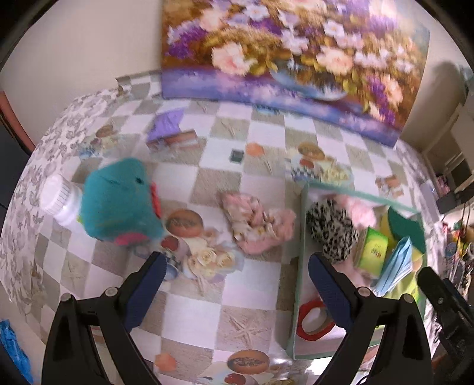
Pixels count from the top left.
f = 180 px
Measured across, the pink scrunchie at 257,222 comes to 3 in.
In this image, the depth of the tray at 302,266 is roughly 7 in.
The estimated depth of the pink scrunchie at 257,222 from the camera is 8 in.
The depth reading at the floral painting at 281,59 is 10 in.
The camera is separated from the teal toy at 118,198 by 6 in.
